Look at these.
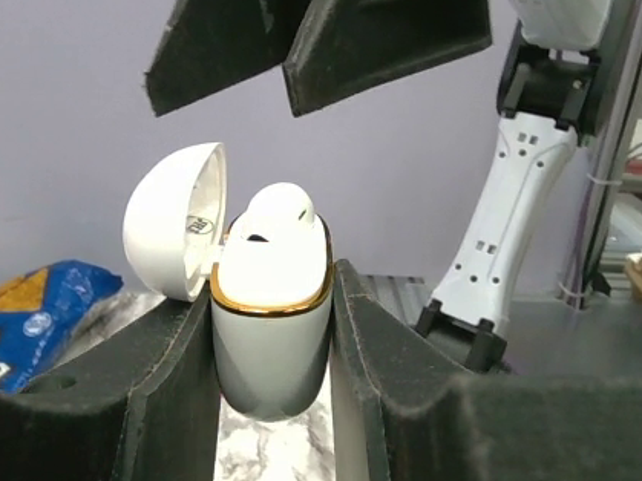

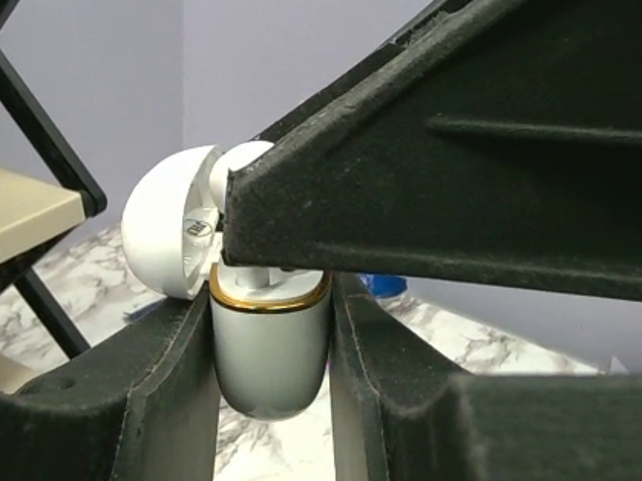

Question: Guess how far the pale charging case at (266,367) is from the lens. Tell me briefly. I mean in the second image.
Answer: 4.2 inches, roughly.

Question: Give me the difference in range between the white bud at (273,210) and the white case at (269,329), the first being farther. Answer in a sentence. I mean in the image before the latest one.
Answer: It's 1.2 inches farther away.

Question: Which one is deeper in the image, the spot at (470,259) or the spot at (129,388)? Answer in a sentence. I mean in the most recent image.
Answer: The spot at (470,259) is more distant.

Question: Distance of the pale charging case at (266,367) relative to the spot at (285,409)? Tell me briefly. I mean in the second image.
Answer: roughly 0.4 inches

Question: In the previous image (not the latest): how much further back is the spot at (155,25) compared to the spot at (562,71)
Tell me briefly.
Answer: 6.8 inches farther.

